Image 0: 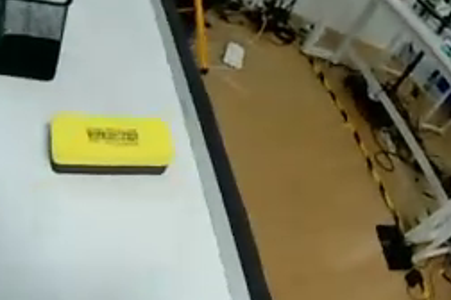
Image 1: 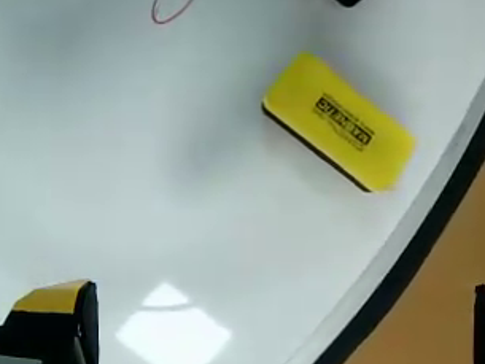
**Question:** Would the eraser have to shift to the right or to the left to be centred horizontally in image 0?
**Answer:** right

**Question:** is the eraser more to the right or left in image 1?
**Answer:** right

